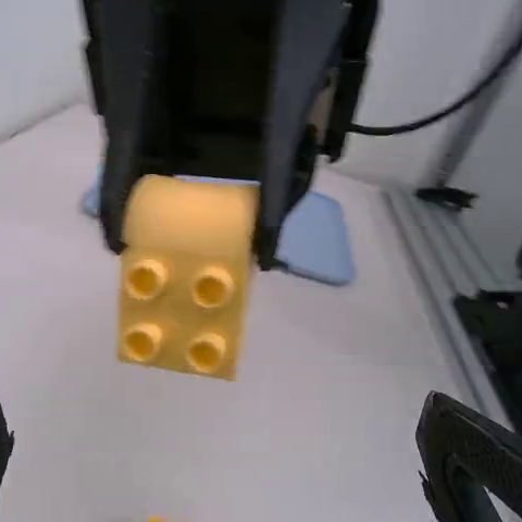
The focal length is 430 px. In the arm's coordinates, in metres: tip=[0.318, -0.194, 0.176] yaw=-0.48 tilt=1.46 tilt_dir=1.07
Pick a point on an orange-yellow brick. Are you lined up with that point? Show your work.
Orange-yellow brick: pixel (185, 322)
Spot straight below the gripper: below the picture
Error right in the picture ≈ -0.009 m
Error up in the picture ≈ 0.016 m
Picture right, in the arm's axes = (cos(yaw), sin(yaw)) = (cos(-0.48), sin(-0.48)) = (0.887, -0.462)
Picture up, in the arm's axes = (-sin(yaw), cos(yaw)) = (0.462, 0.887)
Move = error right × picture right + error up × picture up = -0.009 × (0.887, -0.462) + 0.016 × (0.462, 0.887) = (-0.001, 0.018) m
New position = tip + move = (0.318, -0.194) + (-0.001, 0.018) = (0.317, -0.176) m
Distance to move = √((-0.001)² + 0.018²) = 0.018 m
Lined up (within 0.02 m)? 0.018 < 0.02, so yes
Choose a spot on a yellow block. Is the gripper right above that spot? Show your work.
Yellow block: pixel (185, 228)
Spot straight below the gripper: below the picture
Error right in the picture ≈ -0.013 m
Error up in the picture ≈ 0.026 m
Picture right, in the arm's axes = (cos(yaw), sin(yaw)) = (cos(-0.48), sin(-0.48)) = (0.887, -0.462)
Picture up, in the arm's axes = (-sin(yaw), cos(yaw)) = (0.462, 0.887)
Move = error right × picture right + error up × picture up = -0.013 × (0.887, -0.462) + 0.026 × (0.462, 0.887) = (0.000, 0.029) m
New position = tip + move = (0.318, -0.194) + (0.000, 0.029) = (0.318, -0.165) m
Distance to move = √(0.000² + 0.029²) = 0.029 m
Lined up (within 0.02 m)? 0.029 ≥ 0.02, so no
